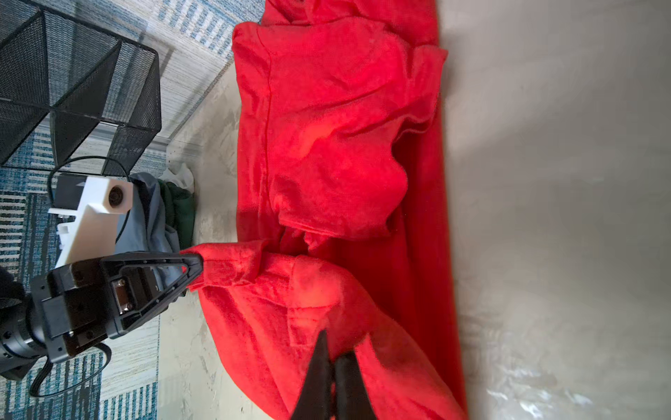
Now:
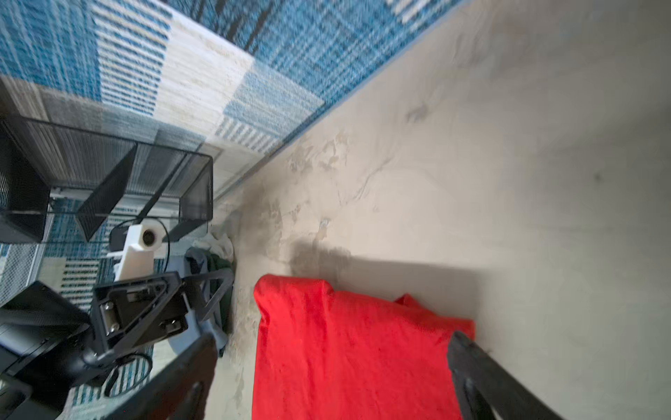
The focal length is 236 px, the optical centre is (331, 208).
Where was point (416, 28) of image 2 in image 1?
out of view
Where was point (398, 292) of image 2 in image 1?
hidden
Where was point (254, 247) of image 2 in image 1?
[215, 169]
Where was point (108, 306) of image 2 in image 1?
moved
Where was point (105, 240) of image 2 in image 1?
[32, 172]
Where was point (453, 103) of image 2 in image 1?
out of view
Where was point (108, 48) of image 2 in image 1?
out of view
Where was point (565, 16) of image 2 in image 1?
out of view
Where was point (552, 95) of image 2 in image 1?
out of view
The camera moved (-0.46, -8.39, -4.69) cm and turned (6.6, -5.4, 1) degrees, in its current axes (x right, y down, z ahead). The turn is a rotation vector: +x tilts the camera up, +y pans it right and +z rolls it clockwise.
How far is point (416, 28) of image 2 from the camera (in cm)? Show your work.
Same point in image 1: out of view, so can't triangulate
Estimated depth ≈ 25.0 cm
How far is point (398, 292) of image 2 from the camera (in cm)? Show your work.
Same point in image 1: hidden, so can't triangulate
Estimated depth ≈ 21.6 cm
